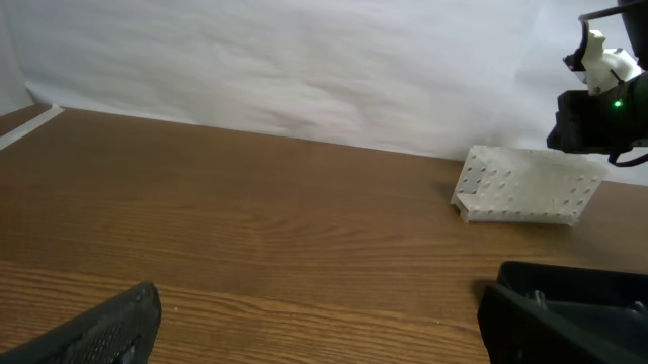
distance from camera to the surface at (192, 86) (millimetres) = 602
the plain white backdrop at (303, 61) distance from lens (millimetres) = 568
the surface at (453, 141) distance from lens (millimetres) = 622
